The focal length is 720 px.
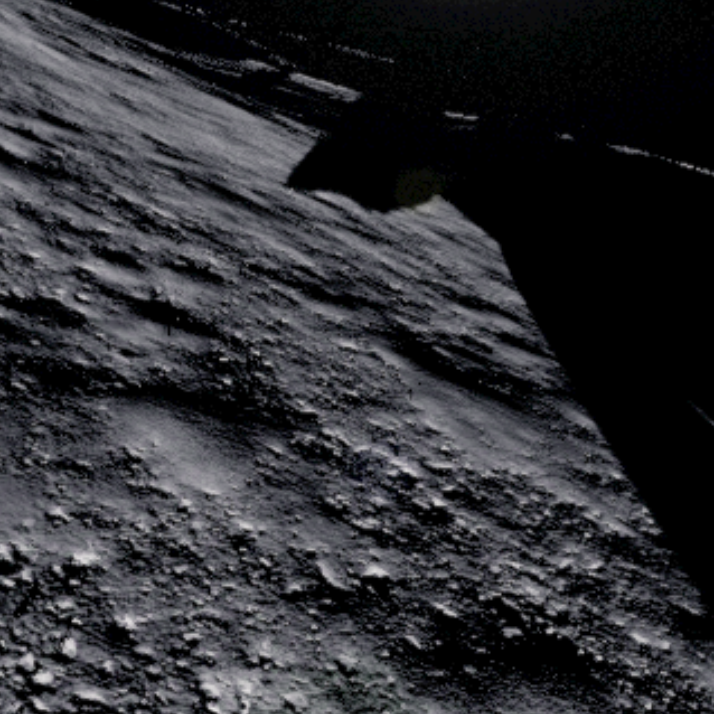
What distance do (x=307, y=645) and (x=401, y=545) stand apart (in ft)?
3.10

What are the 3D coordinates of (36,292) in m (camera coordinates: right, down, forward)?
(-2.08, -0.44, 4.81)

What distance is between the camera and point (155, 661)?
105 inches

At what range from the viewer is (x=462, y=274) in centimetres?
987

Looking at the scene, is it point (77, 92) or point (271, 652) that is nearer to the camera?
point (271, 652)

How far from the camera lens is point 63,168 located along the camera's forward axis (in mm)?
7386

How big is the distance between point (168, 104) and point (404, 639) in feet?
40.7

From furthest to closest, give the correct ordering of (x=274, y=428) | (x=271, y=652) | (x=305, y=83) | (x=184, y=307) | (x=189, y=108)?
(x=305, y=83) > (x=189, y=108) > (x=184, y=307) > (x=274, y=428) > (x=271, y=652)

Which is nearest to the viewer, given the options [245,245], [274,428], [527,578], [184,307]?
[527,578]

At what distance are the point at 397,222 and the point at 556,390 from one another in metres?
5.13

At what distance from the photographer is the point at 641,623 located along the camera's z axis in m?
3.98

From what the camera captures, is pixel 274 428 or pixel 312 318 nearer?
pixel 274 428

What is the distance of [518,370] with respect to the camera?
278 inches

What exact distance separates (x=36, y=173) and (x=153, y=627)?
5495mm

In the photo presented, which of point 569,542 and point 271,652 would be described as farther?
point 569,542

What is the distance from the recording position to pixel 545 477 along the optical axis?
5.13 metres

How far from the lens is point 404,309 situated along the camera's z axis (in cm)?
742

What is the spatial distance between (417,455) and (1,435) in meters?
2.42

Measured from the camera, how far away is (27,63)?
1157cm

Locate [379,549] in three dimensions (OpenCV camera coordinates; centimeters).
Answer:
(12, 96, 370)

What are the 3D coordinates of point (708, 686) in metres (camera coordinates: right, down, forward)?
(1.82, 1.69, 3.70)

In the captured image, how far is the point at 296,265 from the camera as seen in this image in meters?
7.41

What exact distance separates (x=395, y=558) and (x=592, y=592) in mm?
1240
